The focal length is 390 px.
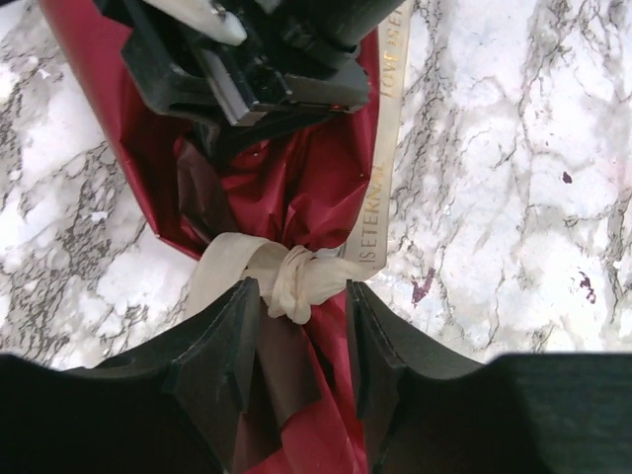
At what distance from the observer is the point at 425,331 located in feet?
0.827

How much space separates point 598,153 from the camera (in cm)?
30.1

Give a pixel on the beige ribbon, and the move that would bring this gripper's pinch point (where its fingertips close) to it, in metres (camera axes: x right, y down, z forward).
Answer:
(381, 197), offset (0.047, -0.048, 0.104)

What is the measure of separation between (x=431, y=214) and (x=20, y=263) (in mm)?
244

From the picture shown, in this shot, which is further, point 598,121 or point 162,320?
point 598,121

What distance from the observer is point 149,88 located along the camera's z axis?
0.106m

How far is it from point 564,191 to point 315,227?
0.689ft

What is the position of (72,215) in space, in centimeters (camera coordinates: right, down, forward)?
(-13.7, -1.4, 21.2)

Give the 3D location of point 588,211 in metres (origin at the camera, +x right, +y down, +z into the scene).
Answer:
(0.205, -0.023, 0.293)

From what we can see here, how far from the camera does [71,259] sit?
8.27 inches

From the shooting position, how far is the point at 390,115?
0.262 m

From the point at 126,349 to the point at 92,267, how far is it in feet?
0.161

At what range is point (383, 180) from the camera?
25.5 cm

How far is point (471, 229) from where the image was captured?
0.879 feet

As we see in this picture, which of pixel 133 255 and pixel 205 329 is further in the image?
pixel 133 255

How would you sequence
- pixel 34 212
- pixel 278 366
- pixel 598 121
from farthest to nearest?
pixel 598 121, pixel 34 212, pixel 278 366

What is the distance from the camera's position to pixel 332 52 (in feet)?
0.425

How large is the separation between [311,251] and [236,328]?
10.1 cm
